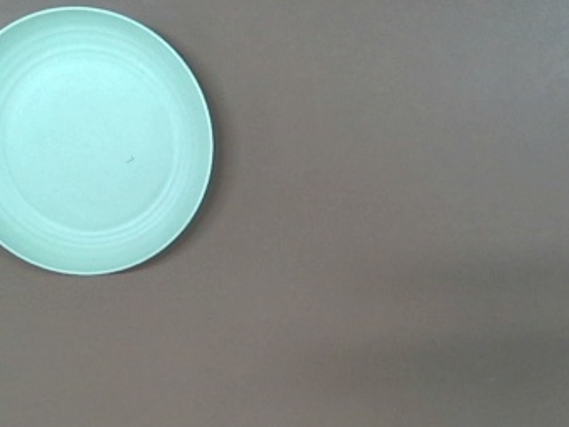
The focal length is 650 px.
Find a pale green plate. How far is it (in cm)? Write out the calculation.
Position in the image: (79, 135)
Edges: (81, 7), (81, 273)
Apparent size = 273 - 7 = 266 px
Real size ≈ 22.6 cm
Depth = focal length × real size / apparent size = 650 × 22.6 / 266 = 55.2 cm
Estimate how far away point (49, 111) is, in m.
0.568
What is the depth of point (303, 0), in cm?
55.1
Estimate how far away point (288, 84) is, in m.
0.565
